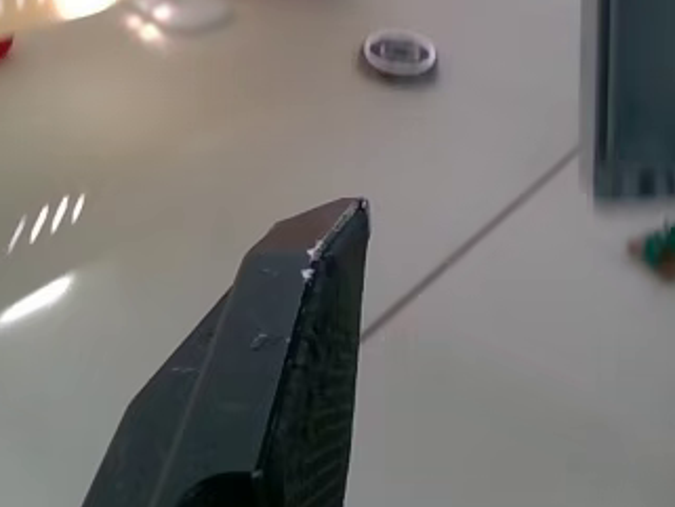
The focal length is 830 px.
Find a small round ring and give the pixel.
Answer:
(400, 53)

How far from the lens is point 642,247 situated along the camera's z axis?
0.374 metres

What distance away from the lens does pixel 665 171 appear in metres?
0.192

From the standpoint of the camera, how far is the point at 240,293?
0.247 ft

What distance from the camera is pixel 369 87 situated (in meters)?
0.487

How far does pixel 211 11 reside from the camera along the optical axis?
21.46 inches

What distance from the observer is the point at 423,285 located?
1.196 ft
